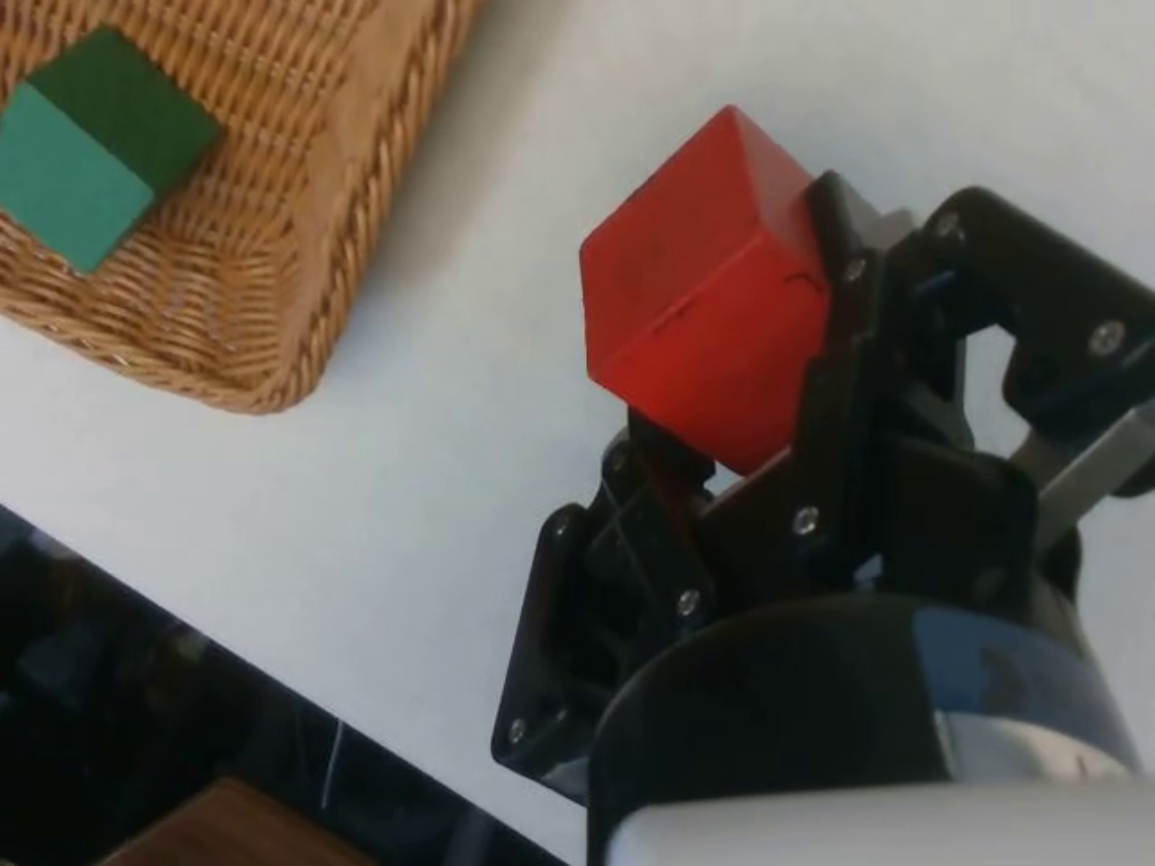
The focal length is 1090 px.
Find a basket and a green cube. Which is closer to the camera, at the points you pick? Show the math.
Basket: at (222, 302), depth ≈ 42.6 cm
Green cube: at (101, 134), depth ≈ 34.3 cm
Depths: 34.3 < 42.6
Answer: green cube
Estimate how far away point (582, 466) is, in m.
0.481
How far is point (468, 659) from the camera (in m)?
0.587
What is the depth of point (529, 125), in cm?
38.2
